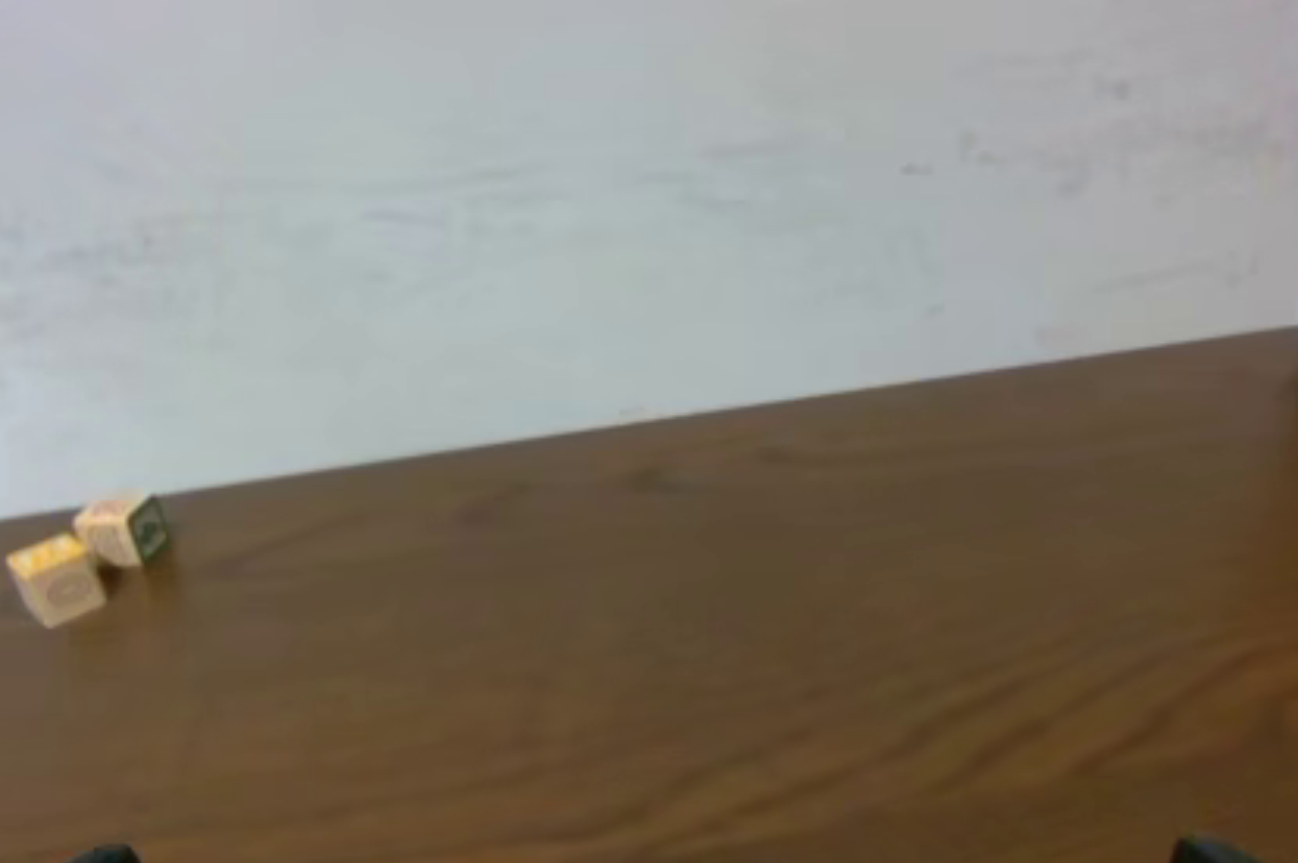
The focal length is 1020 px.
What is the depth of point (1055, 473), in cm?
52.6
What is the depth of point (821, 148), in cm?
56.7
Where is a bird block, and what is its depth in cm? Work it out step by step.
Position in the image: (57, 576)
Edge pixels: (42, 541), (72, 617)
Apparent size = sqrt((72 - 42)^2 + (617 - 541)^2) = 82 px
Actual size ≈ 3.9 cm
Depth = focal length * actual size / apparent size = 1020 * 3.9 / 82 = 48.5 cm
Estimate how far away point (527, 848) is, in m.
0.34
